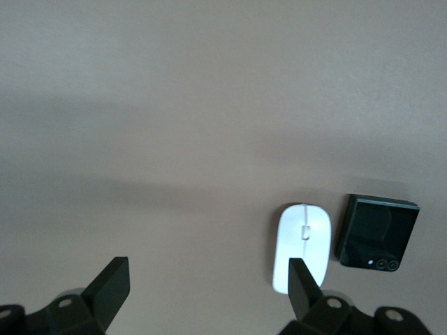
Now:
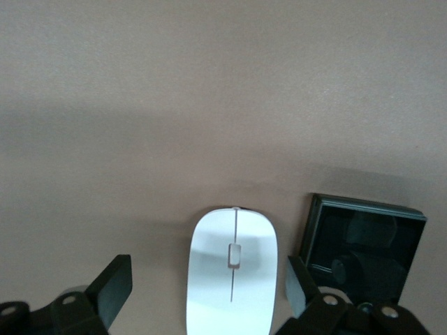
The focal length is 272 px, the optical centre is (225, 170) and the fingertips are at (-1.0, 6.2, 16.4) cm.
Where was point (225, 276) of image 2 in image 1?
[300, 244]
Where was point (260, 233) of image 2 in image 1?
[320, 219]
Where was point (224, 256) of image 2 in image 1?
[299, 233]
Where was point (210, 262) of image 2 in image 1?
[290, 236]
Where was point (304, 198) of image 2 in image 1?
[344, 197]
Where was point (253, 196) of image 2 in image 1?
[313, 196]
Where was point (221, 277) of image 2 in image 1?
[297, 245]
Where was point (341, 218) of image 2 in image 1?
[368, 209]
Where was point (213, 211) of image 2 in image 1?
[291, 206]
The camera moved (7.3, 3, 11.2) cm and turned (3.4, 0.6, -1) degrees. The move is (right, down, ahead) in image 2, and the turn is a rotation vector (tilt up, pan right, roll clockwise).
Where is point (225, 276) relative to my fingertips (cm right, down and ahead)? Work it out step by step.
In image 1: (300, 244)
Lens distortion: small
Corrected for the turn = (300, 244) rotated by (-3.4, -0.6, 1) degrees = (297, 263)
Shift in x = 297 - 225 = 72 px
Pixels from centre = 297 - 225 = 72 px
Depth = (focal length * move right - pixels from centre * move ahead) / shift = (272 * 7.3 - 72 * 11.2) / 72 = (1985.6 - 806.4) / 72 = 1179.2 / 72 = 16.4 cm
Right of the camera = (x - centre x) * depth / focal length = (225 - 225) * 16.4 / 272 = 0.0 cm
Down from the camera = (y - centre y) * depth / focal length = (276 - 170) * 16.4 / 272 = 6.4 cm
Offset = (right, down, depth) - fingertips = (0.0, 6.4, 16.4) - (-1.0, 6.2, 16.4) = (1.0, 0.2, 0.0) cm
Is that point where the fingertips would close? yes
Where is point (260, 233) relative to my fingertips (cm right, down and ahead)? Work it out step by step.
In image 1: (320, 219)
Lens distortion: small
Corrected for the turn = (320, 219) rotated by (-3.4, -0.6, 1) degrees = (317, 237)
Shift in x = 317 - 260 = 57 px
Pixels from centre = 317 - 225 = 92 px
Depth = (focal length * move right - pixels from centre * move ahead) / shift = (272 * 7.3 - 92 * 11.2) / 57 = (1985.6 - 1030.4) / 57 = 955.2 / 57 = 16.8 cm
Right of the camera = (x - centre x) * depth / focal length = (260 - 225) * 16.8 / 272 = 2.2 cm
Down from the camera = (y - centre y) * depth / focal length = (233 - 170) * 16.8 / 272 = 3.9 cm
Offset = (right, down, depth) - fingertips = (2.2, 3.9, 16.8) - (-1.0, 6.2, 16.4) = (3.2, -2.3, 0.4) cm
Is that point where the fingertips would close? no
